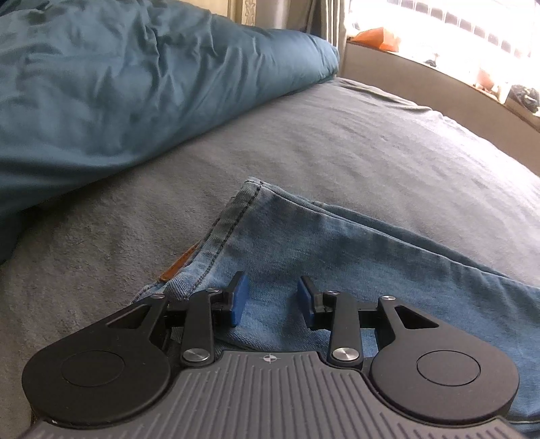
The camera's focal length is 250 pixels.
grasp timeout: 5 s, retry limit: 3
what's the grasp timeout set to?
5 s
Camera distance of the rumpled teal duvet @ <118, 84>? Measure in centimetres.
about 21.8 cm
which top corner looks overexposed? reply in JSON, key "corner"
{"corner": "top right"}
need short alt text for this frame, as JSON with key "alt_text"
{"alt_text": "Black gripper in front of folded blue fabric on a grey sheet, with a bright area at the top right"}
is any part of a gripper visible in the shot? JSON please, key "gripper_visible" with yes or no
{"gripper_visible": "yes"}
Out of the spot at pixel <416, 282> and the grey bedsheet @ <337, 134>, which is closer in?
the spot at pixel <416, 282>
